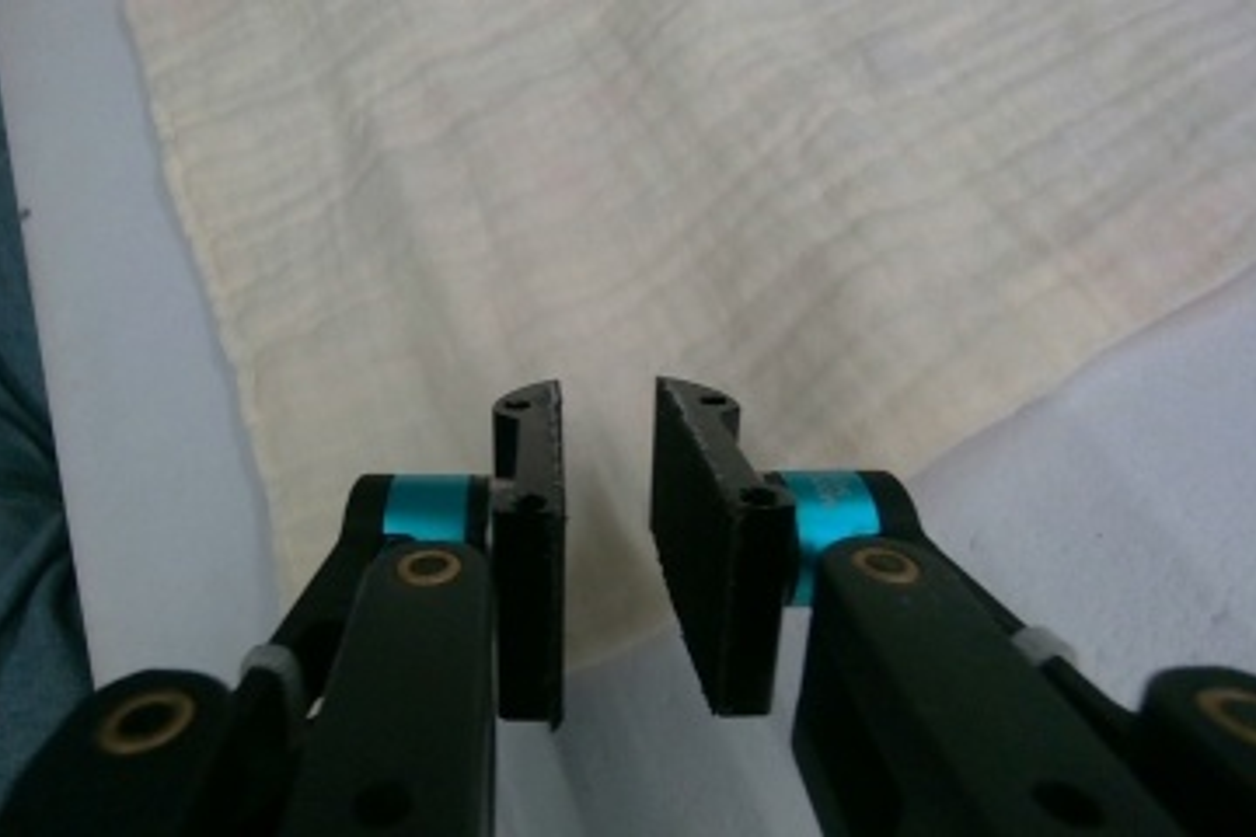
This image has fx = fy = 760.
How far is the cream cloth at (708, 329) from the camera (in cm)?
13.7
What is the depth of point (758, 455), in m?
0.124
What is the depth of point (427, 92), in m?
0.172
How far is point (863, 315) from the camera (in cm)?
13.2
